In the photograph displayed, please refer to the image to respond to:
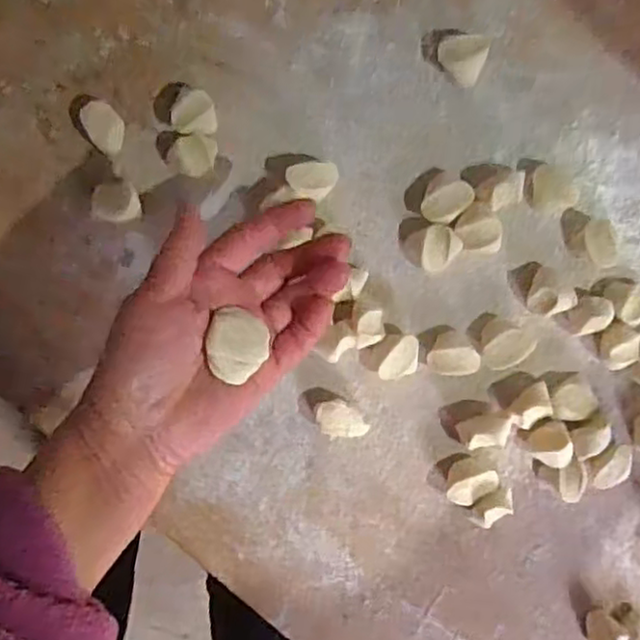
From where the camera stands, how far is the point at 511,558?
45.8cm

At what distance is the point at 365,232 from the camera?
17.13 inches

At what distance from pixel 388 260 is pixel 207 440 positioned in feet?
0.54

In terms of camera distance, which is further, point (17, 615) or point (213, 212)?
point (213, 212)

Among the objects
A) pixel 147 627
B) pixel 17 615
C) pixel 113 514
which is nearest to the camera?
pixel 17 615

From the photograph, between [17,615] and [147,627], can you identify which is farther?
[147,627]

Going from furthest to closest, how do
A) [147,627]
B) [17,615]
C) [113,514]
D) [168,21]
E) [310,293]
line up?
1. [147,627]
2. [168,21]
3. [310,293]
4. [113,514]
5. [17,615]

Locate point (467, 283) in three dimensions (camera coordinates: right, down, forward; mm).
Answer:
(93, -23, 440)

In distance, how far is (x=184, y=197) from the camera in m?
0.41

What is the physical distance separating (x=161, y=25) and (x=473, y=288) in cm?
25.0

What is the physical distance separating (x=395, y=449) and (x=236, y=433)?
0.10m

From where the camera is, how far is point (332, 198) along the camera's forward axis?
43.3cm

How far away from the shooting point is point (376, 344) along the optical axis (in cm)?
44.1

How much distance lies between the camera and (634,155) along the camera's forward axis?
430 millimetres

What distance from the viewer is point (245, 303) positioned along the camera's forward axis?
0.38m

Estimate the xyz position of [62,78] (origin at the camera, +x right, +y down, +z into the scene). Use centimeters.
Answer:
(-15.7, -14.7, 41.9)

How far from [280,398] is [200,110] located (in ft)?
0.60

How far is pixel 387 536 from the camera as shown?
0.46 m

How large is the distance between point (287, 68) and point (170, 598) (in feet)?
3.34

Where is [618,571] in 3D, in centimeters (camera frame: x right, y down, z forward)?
(19.5, 16.4, 46.2)

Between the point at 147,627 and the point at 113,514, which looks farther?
the point at 147,627

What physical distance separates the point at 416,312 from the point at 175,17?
23.3cm

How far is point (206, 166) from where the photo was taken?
1.350 ft
